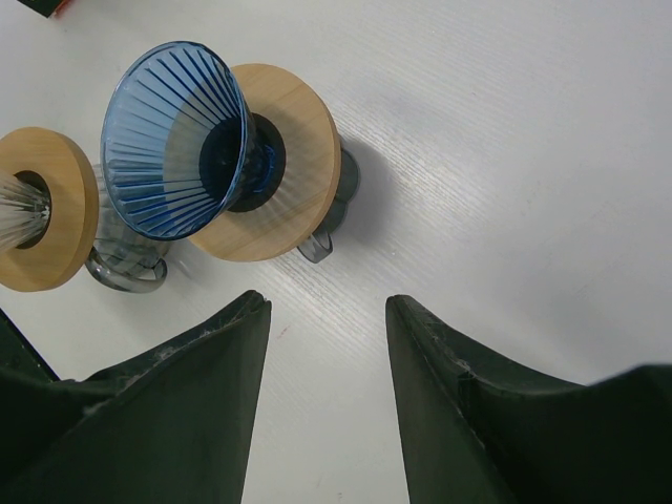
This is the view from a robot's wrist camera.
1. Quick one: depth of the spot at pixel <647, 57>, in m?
The camera is 0.259 metres from the spot at pixel <647, 57>.
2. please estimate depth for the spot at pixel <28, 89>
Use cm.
The camera is 45.0 centimetres from the spot at pixel <28, 89>.
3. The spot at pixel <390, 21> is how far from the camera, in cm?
Depth: 31.5 centimetres.
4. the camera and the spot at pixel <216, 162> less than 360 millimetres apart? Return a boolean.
true
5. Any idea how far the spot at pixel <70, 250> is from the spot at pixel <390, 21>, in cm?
Just about 28.7 centimetres.
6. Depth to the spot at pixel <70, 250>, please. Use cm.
Its depth is about 28.0 centimetres.
